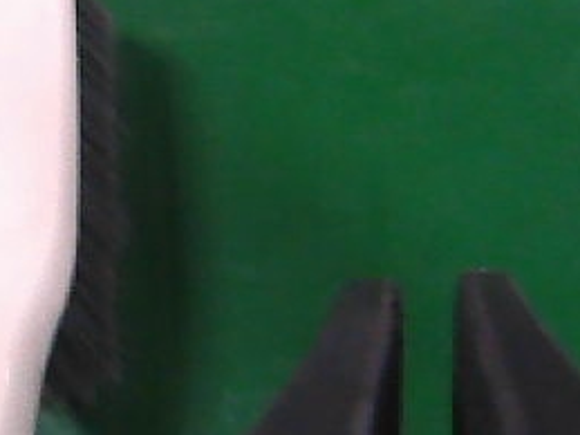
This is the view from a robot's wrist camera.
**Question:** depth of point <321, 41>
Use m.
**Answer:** approx. 0.392 meters

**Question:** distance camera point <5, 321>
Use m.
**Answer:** approx. 0.282 meters

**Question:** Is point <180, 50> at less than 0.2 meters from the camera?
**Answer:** no

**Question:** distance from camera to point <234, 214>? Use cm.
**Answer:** approx. 36.0 centimeters

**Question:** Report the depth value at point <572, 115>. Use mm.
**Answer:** approx. 356 millimeters

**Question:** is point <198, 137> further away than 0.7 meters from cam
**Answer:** no

